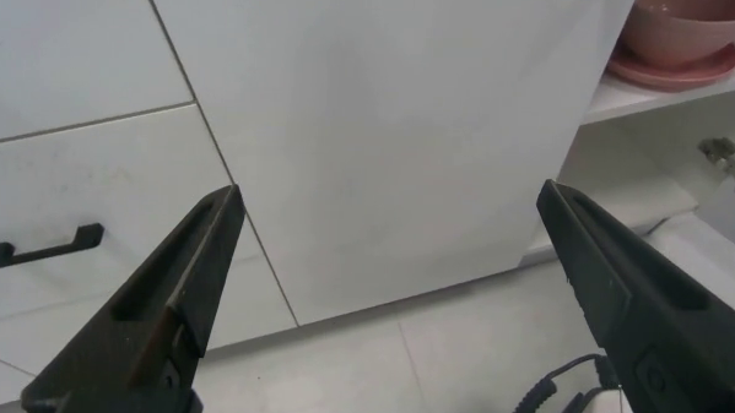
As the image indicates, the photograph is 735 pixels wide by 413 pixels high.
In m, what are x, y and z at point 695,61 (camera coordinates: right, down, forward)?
(0.403, -0.178, 0.500)

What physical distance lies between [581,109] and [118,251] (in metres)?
0.51

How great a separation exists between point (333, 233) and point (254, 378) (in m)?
0.37

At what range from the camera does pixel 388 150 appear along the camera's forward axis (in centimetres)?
40.2

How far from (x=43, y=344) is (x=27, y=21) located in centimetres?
43.5

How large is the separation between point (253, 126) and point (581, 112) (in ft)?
1.15

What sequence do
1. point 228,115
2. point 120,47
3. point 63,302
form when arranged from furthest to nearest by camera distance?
1. point 63,302
2. point 228,115
3. point 120,47

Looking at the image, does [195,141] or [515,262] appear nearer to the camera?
[195,141]

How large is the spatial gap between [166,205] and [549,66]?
0.38 metres

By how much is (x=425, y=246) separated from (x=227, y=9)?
38.9cm

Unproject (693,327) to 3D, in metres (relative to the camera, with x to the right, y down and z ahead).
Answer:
(0.060, 0.023, 0.074)

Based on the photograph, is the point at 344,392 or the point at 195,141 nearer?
the point at 195,141

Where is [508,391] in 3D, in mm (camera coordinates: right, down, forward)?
(234, 309, 666)

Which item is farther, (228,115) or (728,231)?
(728,231)

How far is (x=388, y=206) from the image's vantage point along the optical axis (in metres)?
0.47

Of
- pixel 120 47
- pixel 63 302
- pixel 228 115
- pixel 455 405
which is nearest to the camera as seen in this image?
pixel 120 47

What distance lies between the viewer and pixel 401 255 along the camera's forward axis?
55.9cm

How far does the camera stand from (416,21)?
309 mm

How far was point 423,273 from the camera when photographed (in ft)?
2.03

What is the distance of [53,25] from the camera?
24.4cm

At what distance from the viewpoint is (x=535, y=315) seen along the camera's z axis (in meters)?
0.75

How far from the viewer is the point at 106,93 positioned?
282 mm

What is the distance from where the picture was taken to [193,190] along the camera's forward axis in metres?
0.37
